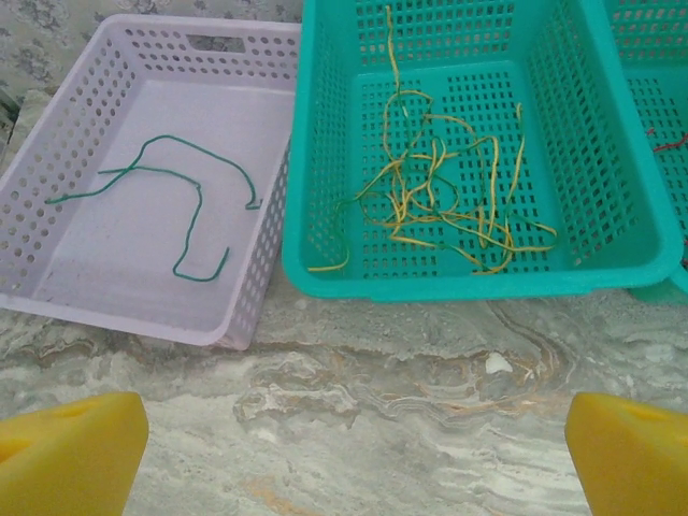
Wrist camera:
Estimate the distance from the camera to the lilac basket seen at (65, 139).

Along the camera's viewing axis, the lilac basket seen at (65, 139) is 43.2 cm out.

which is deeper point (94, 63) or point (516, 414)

Comparing how far point (94, 63) and point (516, 414) are from the camera, the farther is point (94, 63).

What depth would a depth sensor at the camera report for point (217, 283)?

In camera coordinates, point (217, 283) has a depth of 40.4 cm.

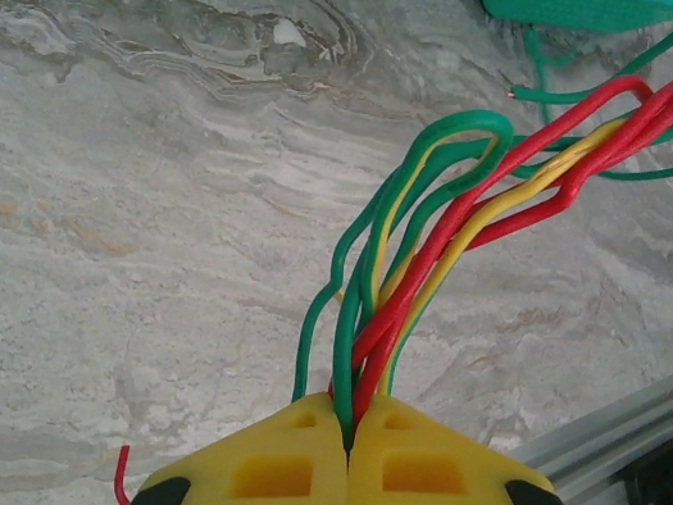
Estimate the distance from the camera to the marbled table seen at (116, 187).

Along the camera's viewing axis, the marbled table seen at (116, 187) is 24.6 cm out.

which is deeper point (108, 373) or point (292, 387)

Comparing how far point (108, 373) and point (292, 387) are from the camera, the farther is point (292, 387).

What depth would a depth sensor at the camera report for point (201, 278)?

In camera coordinates, point (201, 278) has a depth of 26.1 cm.

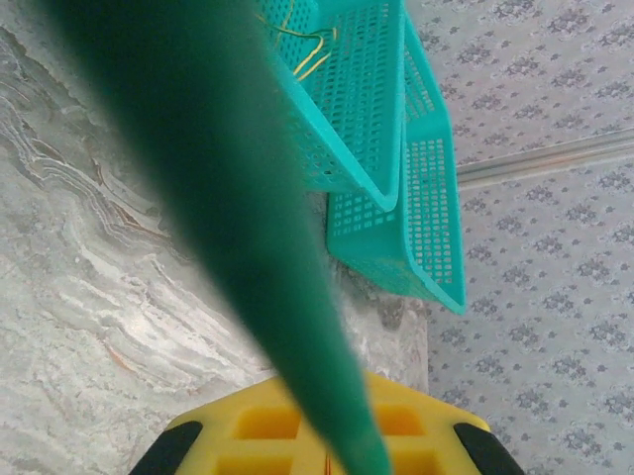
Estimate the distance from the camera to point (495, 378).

Along the camera's viewing axis, point (495, 378) is 71.6 cm out.

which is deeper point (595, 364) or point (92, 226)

Comparing how far point (595, 364) and point (92, 226) are from the camera, the farther is point (595, 364).

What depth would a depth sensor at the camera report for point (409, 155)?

In camera coordinates, point (409, 155) has a depth of 66.0 cm.

